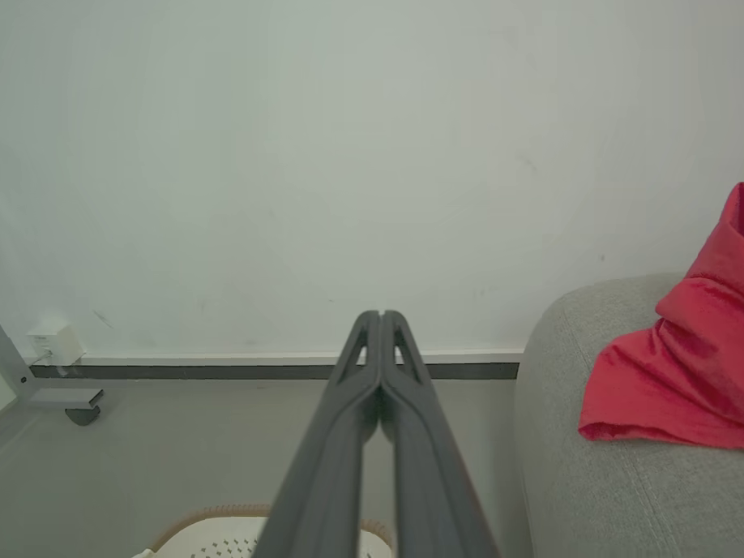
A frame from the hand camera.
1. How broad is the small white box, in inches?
roughly 3.7 inches
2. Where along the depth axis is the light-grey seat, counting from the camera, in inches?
roughly 9.6 inches
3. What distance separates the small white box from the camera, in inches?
roughly 34.3 inches
